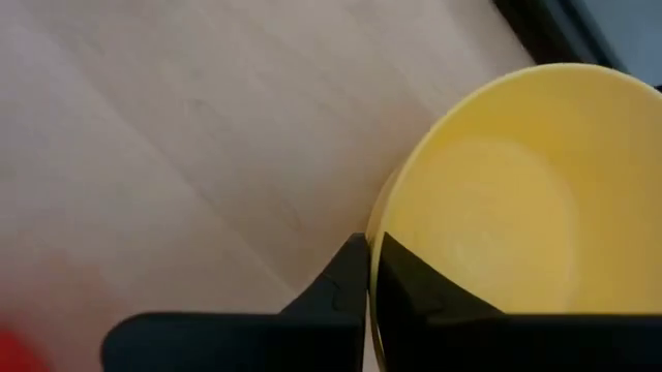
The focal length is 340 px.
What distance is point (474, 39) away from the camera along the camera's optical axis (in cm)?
16.5

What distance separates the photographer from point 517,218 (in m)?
0.138

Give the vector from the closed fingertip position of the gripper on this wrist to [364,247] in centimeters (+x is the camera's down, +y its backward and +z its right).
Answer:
(-0.2, 1.8, -0.2)

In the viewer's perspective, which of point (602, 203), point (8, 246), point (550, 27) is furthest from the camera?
point (550, 27)

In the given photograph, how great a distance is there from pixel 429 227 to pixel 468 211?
0.059 ft

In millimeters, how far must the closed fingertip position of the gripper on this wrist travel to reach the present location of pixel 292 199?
41

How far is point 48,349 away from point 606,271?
0.210m

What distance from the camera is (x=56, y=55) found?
4.61 inches

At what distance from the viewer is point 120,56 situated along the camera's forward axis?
4.82 inches

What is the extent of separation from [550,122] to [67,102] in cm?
17.6

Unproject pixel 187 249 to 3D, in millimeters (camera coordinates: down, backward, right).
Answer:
(23, -126, -55)

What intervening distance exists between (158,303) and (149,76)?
0.085 meters

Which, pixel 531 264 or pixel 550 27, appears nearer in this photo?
pixel 531 264

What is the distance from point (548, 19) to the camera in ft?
0.535

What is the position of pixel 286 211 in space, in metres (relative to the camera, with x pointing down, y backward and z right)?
(0.009, -0.136, -0.019)

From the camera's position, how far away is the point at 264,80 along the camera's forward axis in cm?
13.6

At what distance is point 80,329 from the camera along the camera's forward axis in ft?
0.378

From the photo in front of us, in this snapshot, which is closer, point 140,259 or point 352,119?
point 140,259

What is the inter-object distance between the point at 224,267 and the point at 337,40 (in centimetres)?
10.6

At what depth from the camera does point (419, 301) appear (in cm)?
6.2

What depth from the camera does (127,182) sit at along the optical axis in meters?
0.121

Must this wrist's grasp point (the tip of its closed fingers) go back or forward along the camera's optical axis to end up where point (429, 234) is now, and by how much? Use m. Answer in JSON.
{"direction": "forward", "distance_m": 0.021}

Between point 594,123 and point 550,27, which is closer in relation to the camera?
point 594,123

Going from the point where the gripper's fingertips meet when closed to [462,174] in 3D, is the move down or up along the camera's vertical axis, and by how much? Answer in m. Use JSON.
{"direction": "up", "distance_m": 0.024}

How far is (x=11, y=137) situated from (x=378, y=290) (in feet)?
0.431

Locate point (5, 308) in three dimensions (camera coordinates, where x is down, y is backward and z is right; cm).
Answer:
(4.0, -11.0, -10.8)

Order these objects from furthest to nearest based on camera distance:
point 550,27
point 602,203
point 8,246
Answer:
point 550,27 → point 602,203 → point 8,246
